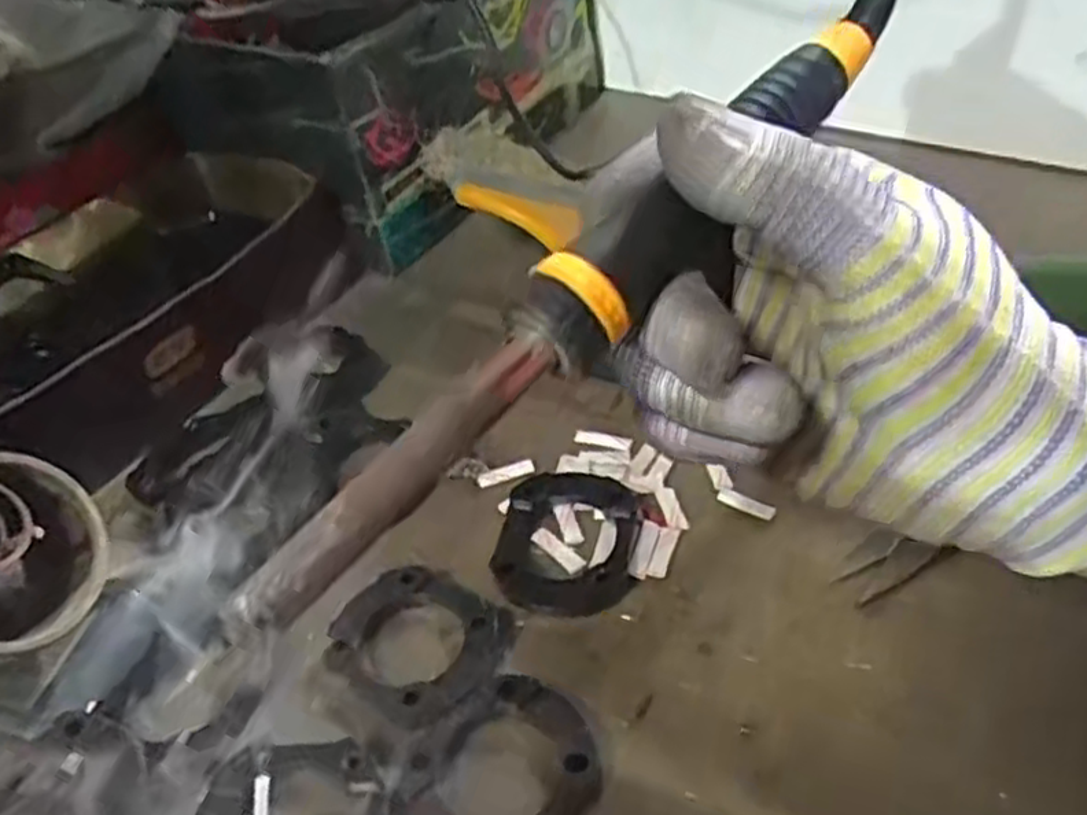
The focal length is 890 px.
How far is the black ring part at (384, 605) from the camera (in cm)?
30.8
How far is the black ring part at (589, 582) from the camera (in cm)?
33.3
